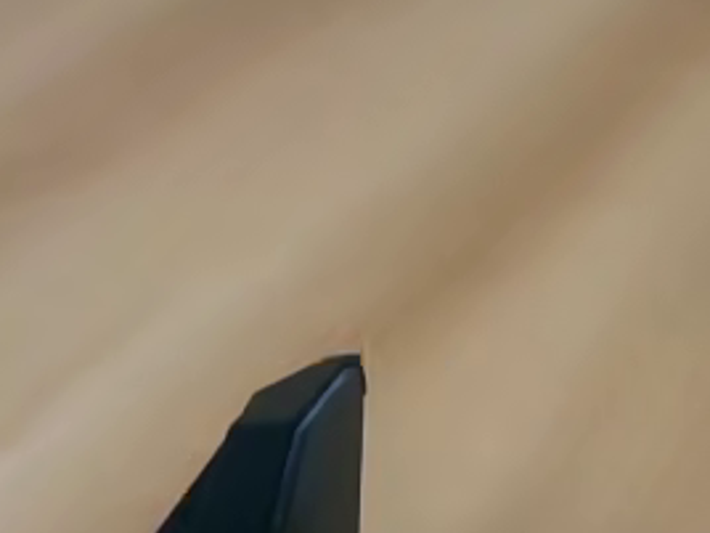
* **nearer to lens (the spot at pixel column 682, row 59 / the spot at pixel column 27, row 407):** spot at pixel column 27, row 407
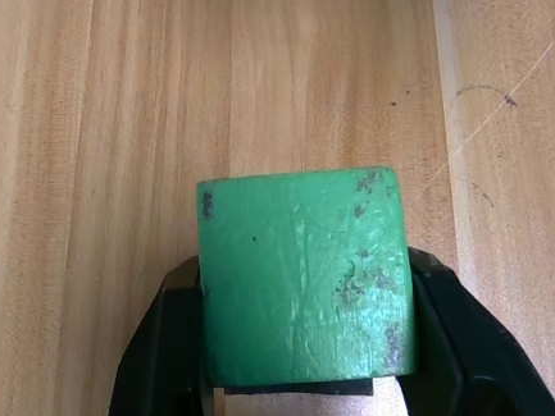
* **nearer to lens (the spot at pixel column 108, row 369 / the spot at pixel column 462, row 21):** spot at pixel column 108, row 369
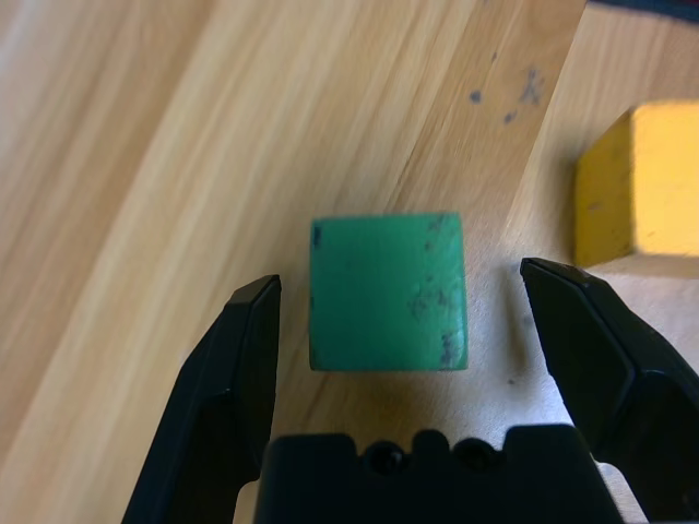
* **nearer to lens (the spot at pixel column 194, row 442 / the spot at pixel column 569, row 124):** spot at pixel column 194, row 442
